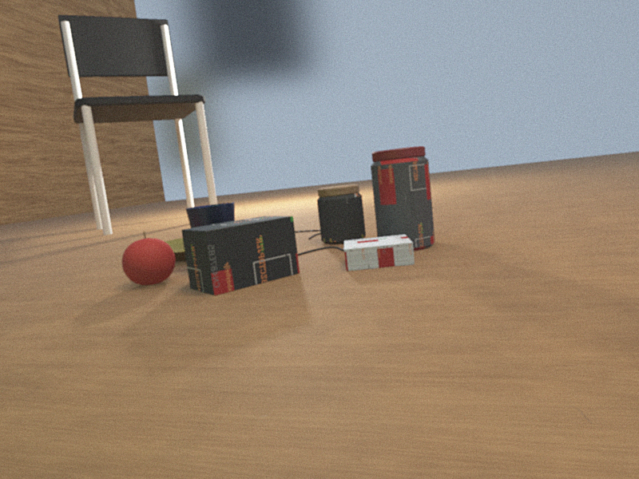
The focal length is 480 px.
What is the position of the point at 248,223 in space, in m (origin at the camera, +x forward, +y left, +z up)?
(0.576, 0.085, 0.019)

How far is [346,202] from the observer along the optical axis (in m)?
0.820

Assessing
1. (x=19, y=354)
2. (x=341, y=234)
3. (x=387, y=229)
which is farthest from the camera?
(x=341, y=234)

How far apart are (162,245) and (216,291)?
144mm

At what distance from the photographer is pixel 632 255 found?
524 mm

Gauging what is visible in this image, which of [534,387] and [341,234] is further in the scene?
[341,234]

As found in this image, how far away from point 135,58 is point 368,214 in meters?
1.328

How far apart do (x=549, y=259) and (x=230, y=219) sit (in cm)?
41.8

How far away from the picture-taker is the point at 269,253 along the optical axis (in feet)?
1.953

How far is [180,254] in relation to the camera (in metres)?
0.807

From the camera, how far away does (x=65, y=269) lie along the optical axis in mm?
912

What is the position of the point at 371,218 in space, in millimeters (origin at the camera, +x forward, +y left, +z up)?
(1209, -132, 53)

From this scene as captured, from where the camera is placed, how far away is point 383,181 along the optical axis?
26.96 inches

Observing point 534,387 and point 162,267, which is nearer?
point 534,387

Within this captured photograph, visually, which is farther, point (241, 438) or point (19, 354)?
point (19, 354)

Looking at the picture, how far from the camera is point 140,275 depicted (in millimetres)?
632

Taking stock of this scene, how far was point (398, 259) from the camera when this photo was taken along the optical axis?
1.969 ft

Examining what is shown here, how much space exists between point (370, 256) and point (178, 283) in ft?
0.865

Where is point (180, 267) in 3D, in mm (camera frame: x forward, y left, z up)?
(780, 226, -46)

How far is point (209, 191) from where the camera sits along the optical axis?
1803mm

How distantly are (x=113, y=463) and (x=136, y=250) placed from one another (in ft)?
1.437

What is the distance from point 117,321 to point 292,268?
218 mm

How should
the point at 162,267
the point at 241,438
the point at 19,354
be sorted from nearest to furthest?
1. the point at 241,438
2. the point at 19,354
3. the point at 162,267
